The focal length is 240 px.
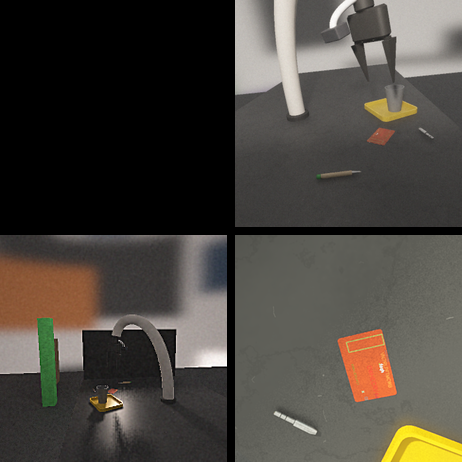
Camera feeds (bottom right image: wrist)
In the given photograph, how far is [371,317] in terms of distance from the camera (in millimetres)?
275

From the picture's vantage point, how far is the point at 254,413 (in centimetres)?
33.3

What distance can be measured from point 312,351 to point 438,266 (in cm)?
17.2

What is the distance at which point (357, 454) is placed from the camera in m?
0.33

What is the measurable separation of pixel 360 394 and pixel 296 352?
0.316 feet

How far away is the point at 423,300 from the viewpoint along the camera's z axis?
263 mm

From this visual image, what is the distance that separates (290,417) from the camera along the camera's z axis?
1.055 feet

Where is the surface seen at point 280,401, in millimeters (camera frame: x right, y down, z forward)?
(-90, 71, 323)

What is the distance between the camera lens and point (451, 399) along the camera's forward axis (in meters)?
0.29

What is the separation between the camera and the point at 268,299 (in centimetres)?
28.4

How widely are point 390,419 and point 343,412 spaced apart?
6.2 cm

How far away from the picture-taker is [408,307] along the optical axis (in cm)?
26.7

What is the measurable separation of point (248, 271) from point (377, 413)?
0.23 metres

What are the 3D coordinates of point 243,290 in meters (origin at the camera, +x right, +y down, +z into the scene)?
(-0.122, -0.068, 0.284)

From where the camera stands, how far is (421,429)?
0.31 metres

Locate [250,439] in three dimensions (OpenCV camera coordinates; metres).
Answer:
(-0.138, 0.130, 0.347)
